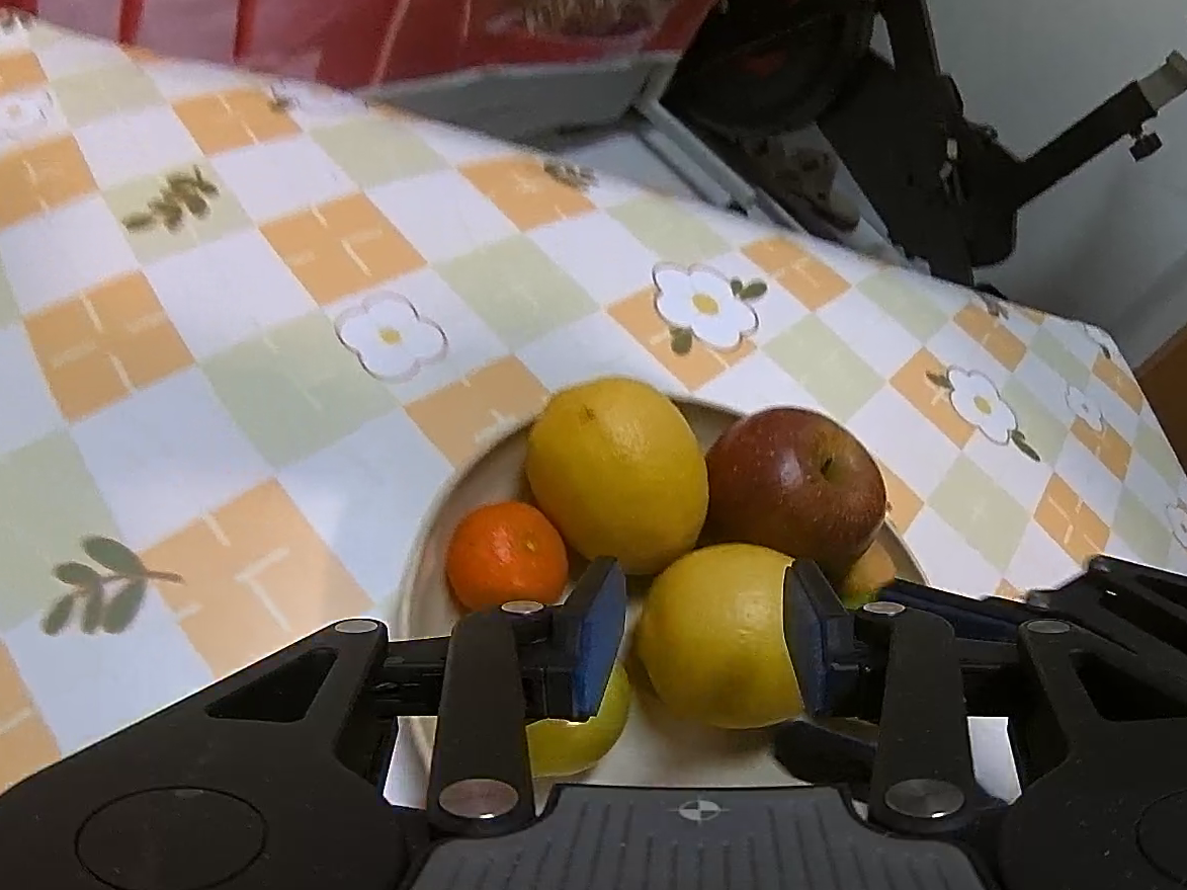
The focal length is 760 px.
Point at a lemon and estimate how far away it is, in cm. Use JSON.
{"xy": [612, 455], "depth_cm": 21.8}
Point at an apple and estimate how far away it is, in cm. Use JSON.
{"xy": [797, 487], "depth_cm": 24.0}
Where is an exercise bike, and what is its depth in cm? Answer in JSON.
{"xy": [786, 57], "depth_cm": 121.6}
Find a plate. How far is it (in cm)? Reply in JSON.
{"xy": [657, 751], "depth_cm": 21.8}
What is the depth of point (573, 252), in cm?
35.0
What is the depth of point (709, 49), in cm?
129.4
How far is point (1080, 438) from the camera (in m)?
0.460
